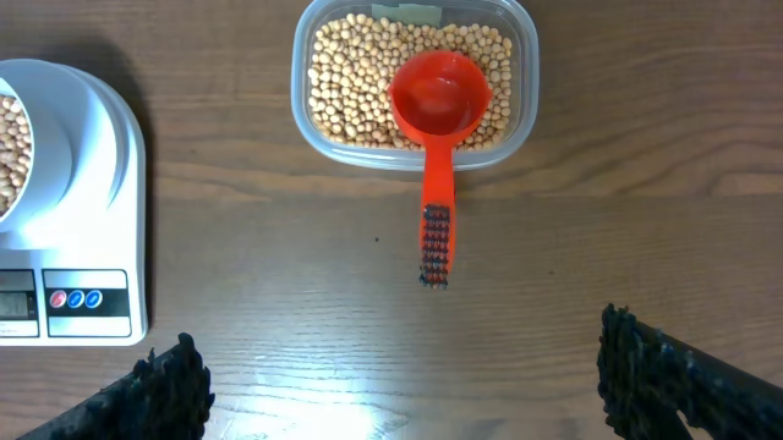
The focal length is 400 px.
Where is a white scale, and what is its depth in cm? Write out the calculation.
Position in the image: (71, 254)
Opposite edges: (74, 69), (74, 345)
Size in the image = 345 − 69 = 276 px
Physical size ≈ 21.5 cm
Depth = focal length × physical size / size in the image = 400 × 21.5 / 276 = 31.2 cm
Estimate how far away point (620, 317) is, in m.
0.09
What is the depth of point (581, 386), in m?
0.32
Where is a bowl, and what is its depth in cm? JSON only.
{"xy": [44, 185], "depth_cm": 26.0}
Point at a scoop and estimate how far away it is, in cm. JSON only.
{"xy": [438, 89], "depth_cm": 27.3}
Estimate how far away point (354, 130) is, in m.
0.27
